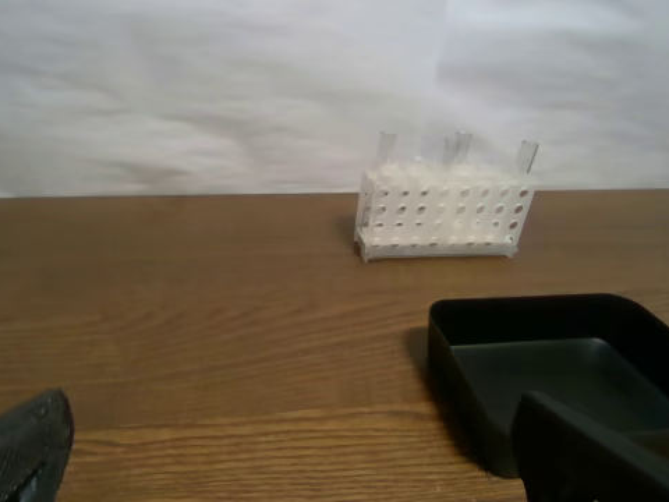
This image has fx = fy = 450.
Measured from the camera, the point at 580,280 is 19.9 inches away.
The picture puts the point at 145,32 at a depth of 19.5 inches.
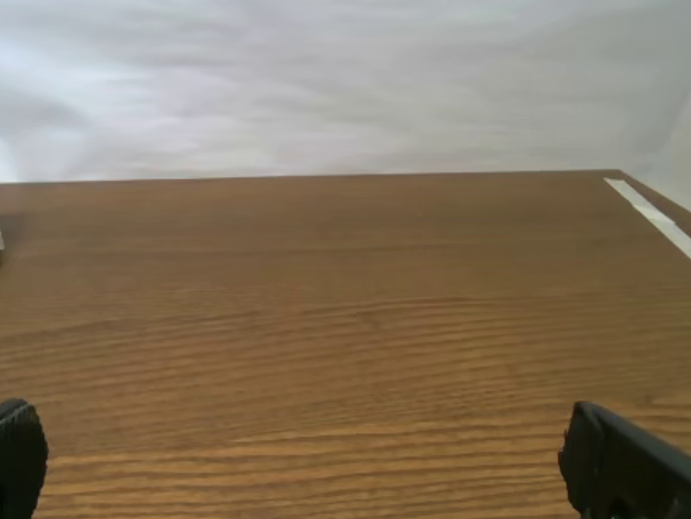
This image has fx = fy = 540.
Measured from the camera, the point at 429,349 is 15.5 inches away.
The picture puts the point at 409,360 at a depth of 15.0 inches.
